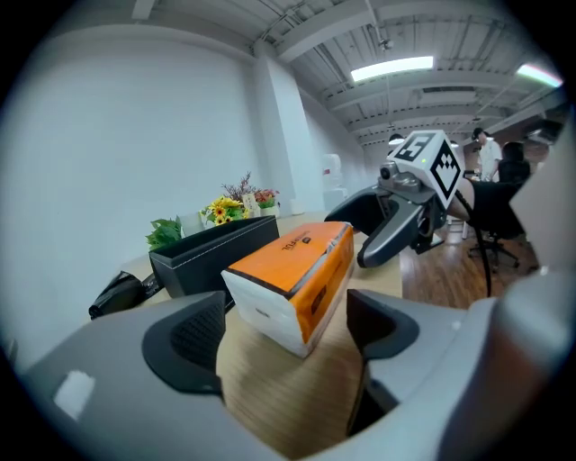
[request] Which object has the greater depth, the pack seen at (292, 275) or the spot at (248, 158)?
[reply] spot at (248, 158)
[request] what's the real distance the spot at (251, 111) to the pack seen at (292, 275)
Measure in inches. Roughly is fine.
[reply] 67
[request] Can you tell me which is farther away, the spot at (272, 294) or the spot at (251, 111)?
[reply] spot at (251, 111)
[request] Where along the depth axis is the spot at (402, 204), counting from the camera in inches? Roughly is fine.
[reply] 5
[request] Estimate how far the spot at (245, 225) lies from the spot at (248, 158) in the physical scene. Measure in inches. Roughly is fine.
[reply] 44
